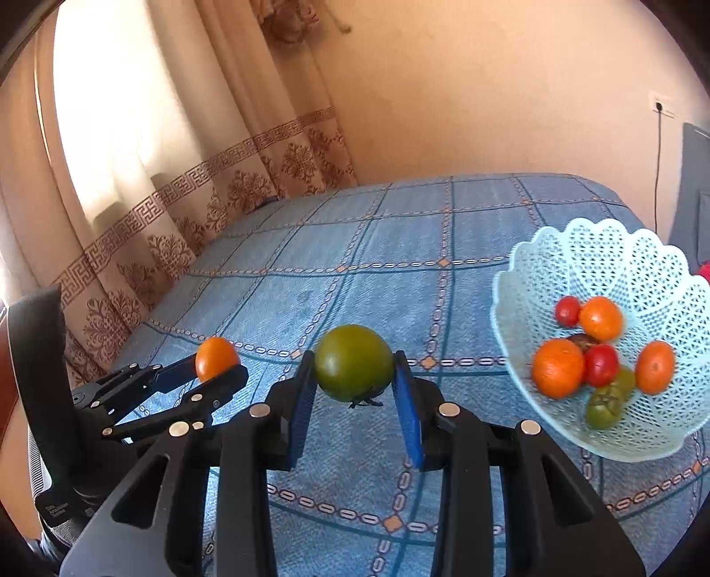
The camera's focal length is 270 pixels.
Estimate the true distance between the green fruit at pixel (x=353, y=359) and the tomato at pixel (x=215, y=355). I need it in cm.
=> 12.1 cm
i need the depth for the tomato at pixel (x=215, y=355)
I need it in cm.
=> 17.3 cm
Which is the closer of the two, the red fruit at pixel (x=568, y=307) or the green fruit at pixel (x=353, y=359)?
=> the green fruit
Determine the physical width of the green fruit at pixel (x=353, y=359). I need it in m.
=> 0.032 m
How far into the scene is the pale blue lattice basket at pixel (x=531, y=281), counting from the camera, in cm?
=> 19.9 cm
